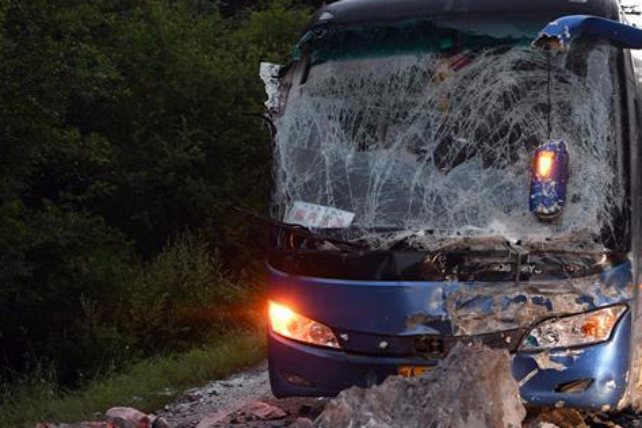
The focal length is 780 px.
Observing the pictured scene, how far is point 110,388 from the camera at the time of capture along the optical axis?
742cm

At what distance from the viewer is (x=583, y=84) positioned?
4504 millimetres

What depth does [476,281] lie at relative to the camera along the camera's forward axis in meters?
4.23

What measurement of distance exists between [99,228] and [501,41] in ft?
30.5

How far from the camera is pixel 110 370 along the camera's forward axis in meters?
8.98

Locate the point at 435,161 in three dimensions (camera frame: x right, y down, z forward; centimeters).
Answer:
(69, -31, 461)

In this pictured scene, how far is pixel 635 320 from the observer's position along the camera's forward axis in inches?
180

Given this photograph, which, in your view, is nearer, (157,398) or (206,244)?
(157,398)

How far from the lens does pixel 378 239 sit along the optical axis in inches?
174

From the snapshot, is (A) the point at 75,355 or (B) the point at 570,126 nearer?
(B) the point at 570,126

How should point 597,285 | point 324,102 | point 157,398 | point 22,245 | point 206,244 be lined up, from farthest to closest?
point 206,244 > point 22,245 > point 157,398 > point 324,102 > point 597,285

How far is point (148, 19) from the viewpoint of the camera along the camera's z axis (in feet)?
55.5

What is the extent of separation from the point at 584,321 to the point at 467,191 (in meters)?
0.98

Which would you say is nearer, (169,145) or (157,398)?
(157,398)

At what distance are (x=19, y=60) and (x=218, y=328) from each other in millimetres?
4281

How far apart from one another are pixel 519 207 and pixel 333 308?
1216 millimetres

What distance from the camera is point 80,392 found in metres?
7.75

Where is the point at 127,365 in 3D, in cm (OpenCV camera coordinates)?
(-224, 176, 941)

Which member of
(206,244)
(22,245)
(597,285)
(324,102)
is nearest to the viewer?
(597,285)

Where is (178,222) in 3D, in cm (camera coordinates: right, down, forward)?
(-260, 16, 1465)

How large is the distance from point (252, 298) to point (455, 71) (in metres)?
8.08

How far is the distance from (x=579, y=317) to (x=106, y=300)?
8.49 meters

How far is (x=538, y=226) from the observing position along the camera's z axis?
4.31m
